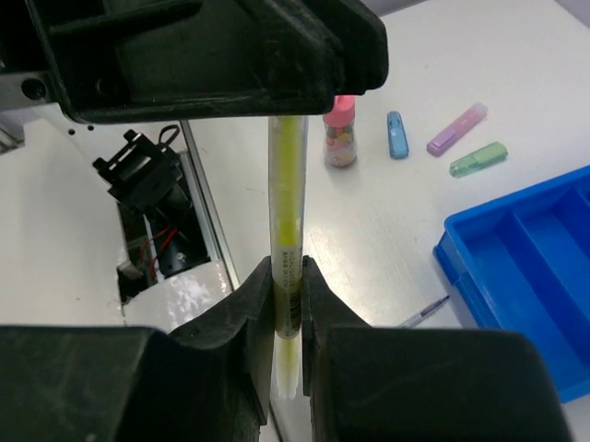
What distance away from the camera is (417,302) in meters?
0.442

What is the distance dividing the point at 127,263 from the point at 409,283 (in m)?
0.387

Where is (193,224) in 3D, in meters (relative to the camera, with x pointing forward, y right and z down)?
(0.521, -0.158, 0.008)

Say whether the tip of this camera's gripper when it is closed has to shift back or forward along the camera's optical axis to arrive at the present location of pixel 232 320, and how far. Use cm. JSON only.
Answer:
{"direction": "back", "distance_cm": 6.7}

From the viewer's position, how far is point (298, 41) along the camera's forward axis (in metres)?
0.074

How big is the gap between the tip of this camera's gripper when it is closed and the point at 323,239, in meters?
0.347

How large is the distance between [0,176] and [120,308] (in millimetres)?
353

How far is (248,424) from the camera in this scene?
0.270ft

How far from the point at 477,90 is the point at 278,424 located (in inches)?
22.14

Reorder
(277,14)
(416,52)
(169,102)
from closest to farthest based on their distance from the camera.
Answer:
1. (277,14)
2. (169,102)
3. (416,52)

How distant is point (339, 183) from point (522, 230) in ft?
0.786

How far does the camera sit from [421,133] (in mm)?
553

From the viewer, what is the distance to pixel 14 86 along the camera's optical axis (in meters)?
0.106

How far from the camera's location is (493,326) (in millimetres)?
365

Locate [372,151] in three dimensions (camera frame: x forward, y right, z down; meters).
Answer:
(0.549, 0.106, -0.101)

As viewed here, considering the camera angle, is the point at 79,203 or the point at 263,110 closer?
the point at 263,110

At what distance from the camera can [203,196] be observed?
21.52 inches

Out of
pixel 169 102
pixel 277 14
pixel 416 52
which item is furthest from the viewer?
pixel 416 52

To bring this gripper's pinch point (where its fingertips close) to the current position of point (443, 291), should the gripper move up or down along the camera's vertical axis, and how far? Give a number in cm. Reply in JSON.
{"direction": "down", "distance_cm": 7.1}

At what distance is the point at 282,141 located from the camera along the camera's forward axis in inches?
3.49

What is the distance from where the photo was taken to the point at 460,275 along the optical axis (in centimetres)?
41.0

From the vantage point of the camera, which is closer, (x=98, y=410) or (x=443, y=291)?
(x=98, y=410)

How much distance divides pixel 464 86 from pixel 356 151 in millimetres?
226

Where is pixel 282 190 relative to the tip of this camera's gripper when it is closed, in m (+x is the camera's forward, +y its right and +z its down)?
(-0.053, 0.000, -0.027)

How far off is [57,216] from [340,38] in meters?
0.618

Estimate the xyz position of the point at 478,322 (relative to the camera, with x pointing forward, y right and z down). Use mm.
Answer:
(410, 201, 119)

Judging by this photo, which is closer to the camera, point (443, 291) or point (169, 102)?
point (169, 102)
